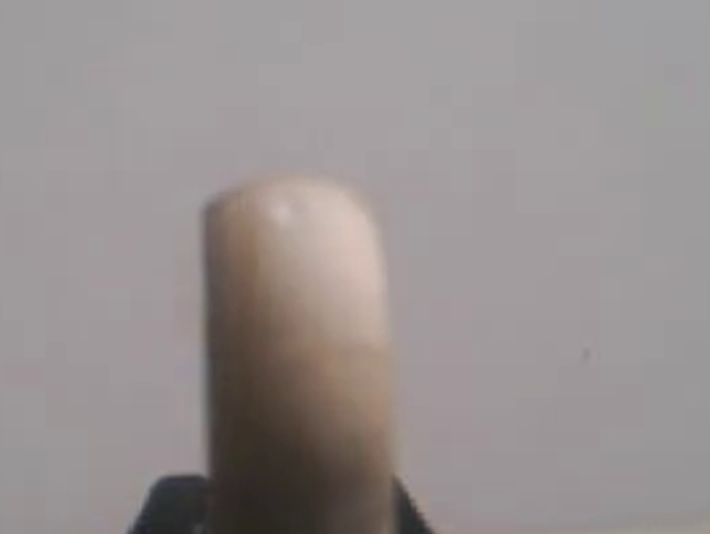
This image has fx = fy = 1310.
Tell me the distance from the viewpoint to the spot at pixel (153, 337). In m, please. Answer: 0.510 m
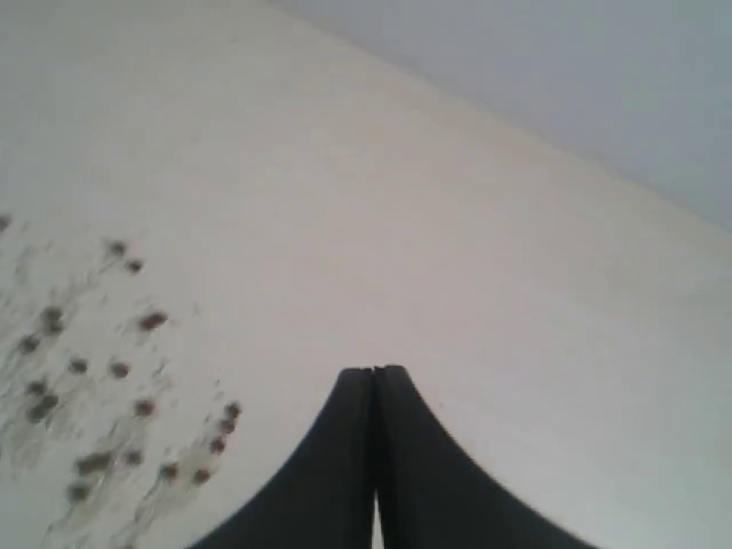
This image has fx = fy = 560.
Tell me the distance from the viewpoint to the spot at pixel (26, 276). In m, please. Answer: 0.331 m
